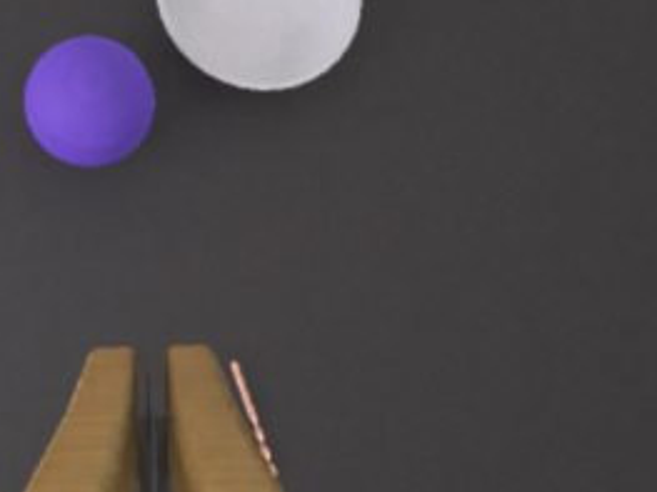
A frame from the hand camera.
From the camera's point of view, is the ball at (88, 101) more than 160 mm away? Return a boolean.
true
Can you see whether the point at (438, 126) or the point at (46, 313) is farther from the camera?
Between the point at (438, 126) and the point at (46, 313), the object deeper in the scene is the point at (438, 126).
How far does the camera sit from the point at (583, 475)?
Looking through the camera, the point at (583, 475) is about 454 mm away.
How far is the ball at (88, 101) to the point at (438, 126)?
The distance from the ball at (88, 101) to the point at (438, 126) is 216 mm.
Give me the depth of the point at (483, 226).
The z-distance from the camera to the point at (483, 226) is 453 mm.
